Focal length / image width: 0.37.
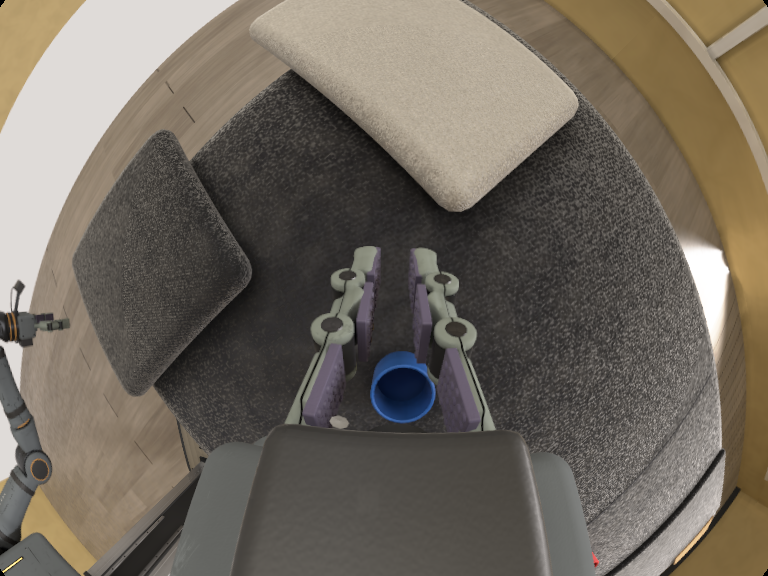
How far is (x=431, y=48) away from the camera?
246 mm

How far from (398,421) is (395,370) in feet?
0.201

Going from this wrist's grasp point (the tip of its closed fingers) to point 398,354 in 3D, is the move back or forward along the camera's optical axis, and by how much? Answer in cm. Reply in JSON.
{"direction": "forward", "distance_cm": 15.6}

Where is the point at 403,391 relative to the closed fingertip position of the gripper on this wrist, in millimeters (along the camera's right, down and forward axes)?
(17, 118, 167)

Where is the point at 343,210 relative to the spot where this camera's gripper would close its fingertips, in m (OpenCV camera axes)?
(-0.050, -0.083, 0.165)

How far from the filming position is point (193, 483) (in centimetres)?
66.4

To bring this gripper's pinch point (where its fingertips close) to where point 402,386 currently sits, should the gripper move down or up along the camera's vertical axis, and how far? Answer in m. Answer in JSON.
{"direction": "down", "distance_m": 0.112}

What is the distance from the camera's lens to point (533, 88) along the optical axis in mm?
245

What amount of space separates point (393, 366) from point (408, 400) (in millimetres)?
74

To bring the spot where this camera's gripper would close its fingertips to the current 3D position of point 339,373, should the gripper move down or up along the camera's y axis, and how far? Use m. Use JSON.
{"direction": "down", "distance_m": 0.029}

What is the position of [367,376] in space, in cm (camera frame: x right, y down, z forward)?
(-1.8, 9.9, 31.0)

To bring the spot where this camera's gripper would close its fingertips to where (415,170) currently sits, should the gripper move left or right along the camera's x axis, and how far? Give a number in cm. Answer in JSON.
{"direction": "right", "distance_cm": 2.6}

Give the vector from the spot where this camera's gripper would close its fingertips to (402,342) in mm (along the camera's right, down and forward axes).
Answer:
(15, 61, 168)

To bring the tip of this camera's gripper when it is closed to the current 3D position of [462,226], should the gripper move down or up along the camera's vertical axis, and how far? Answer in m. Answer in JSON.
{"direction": "up", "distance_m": 0.066}

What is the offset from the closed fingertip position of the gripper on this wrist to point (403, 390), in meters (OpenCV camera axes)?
(0.017, 0.117, 0.167)

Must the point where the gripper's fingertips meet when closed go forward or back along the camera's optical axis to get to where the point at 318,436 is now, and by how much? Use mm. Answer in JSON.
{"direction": "back", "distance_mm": 112}

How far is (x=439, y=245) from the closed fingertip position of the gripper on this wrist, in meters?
0.178

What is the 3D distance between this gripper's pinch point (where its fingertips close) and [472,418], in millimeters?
83

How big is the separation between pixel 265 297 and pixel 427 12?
0.417 metres

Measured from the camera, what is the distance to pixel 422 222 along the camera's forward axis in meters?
0.303
